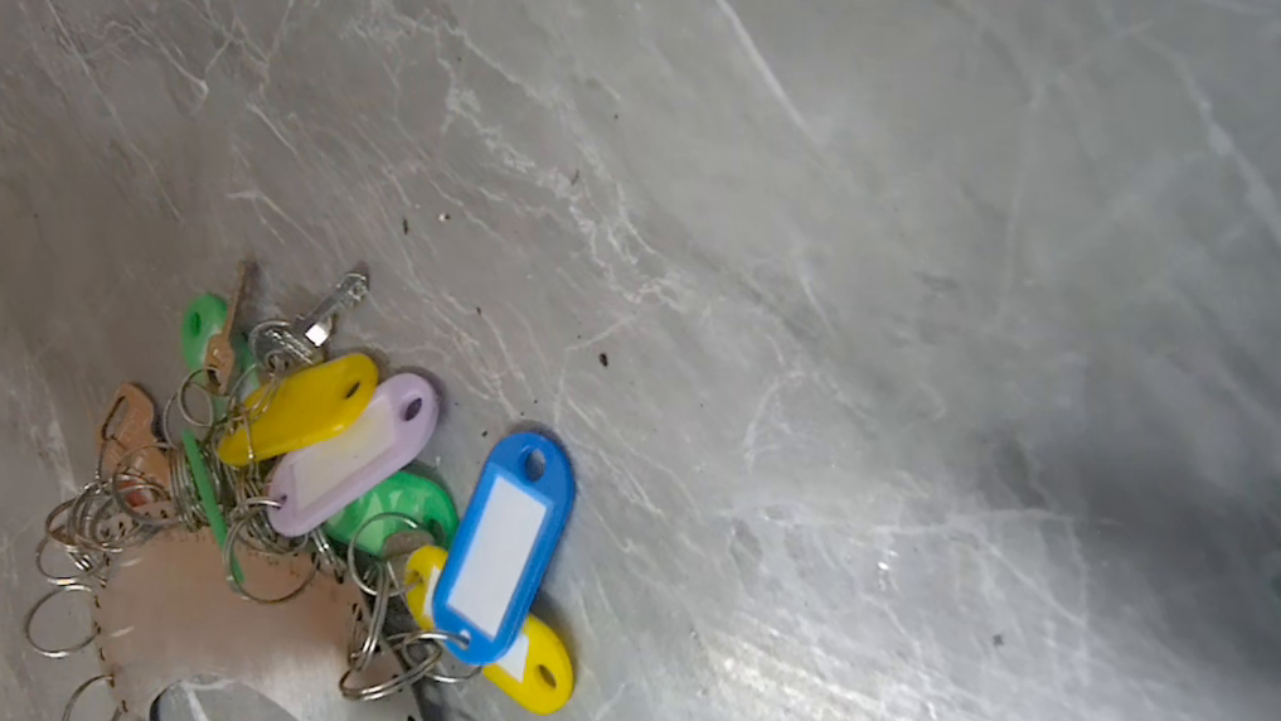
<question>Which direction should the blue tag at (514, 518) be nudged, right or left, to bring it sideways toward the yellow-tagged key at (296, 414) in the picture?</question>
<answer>left</answer>
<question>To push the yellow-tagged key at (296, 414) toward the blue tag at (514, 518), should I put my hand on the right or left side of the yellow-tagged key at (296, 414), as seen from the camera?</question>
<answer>left</answer>
